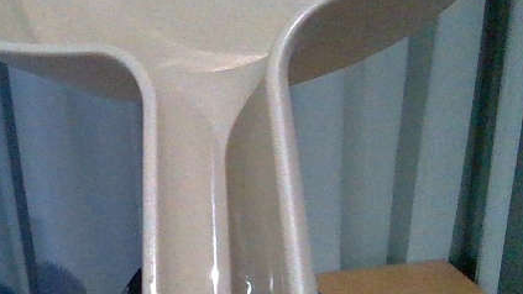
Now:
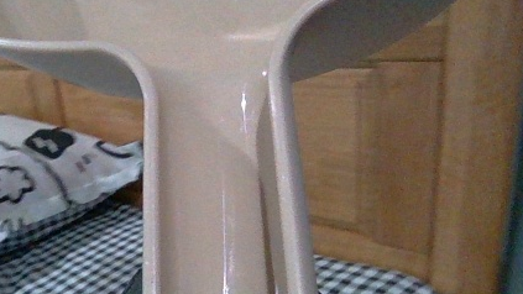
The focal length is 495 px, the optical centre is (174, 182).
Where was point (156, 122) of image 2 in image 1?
moved
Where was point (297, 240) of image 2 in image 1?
moved
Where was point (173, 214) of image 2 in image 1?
moved
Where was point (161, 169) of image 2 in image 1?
moved
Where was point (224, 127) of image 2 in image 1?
moved
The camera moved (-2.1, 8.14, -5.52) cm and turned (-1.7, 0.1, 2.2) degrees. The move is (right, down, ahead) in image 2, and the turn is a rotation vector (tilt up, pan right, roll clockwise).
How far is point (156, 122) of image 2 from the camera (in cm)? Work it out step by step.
Match in image 1: it moved, so can't triangulate
Estimated depth: about 9.8 cm
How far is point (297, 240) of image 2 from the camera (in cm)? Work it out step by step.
Match in image 1: it moved, so can't triangulate
Estimated depth: about 7.9 cm
